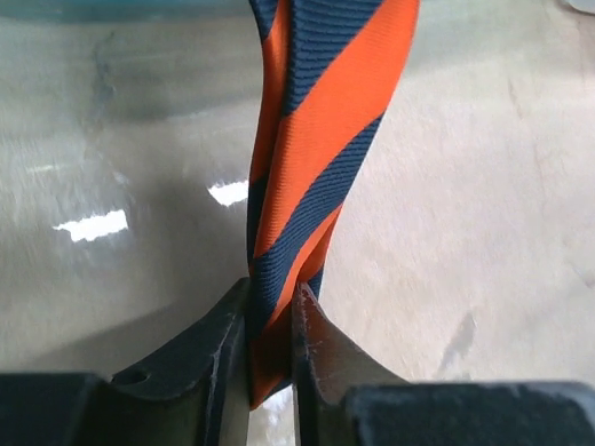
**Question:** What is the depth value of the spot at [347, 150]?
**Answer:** The spot at [347, 150] sits about 4 in away.

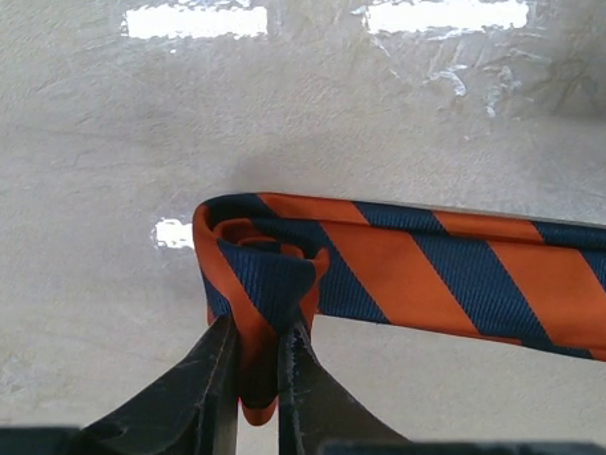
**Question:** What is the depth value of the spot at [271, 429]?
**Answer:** The spot at [271, 429] sits about 8 in away.

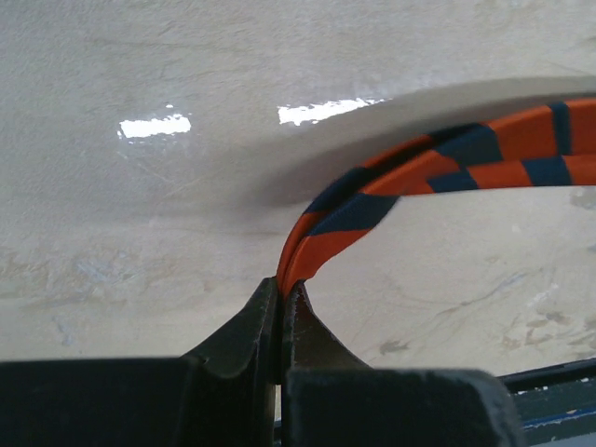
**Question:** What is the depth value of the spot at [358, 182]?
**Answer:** The spot at [358, 182] sits about 7 in away.

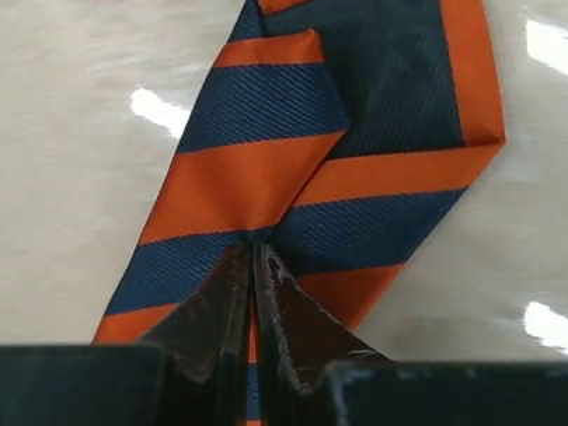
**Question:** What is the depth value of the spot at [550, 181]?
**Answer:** The spot at [550, 181] sits about 5 in away.

